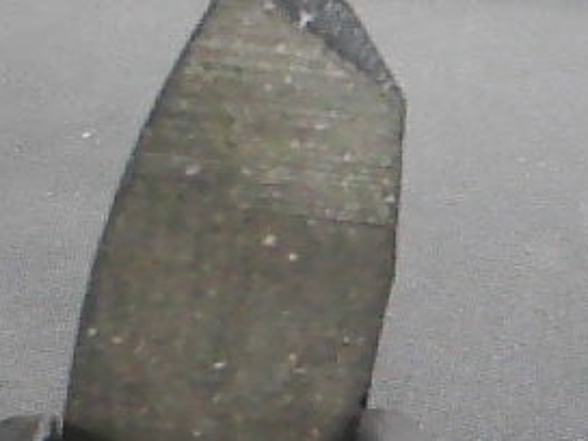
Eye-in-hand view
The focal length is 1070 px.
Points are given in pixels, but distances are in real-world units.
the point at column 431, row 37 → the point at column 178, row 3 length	7.0 inches.
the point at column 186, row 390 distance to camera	4.8 inches.
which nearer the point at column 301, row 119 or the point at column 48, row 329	The point at column 301, row 119.
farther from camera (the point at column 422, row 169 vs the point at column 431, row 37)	The point at column 431, row 37.
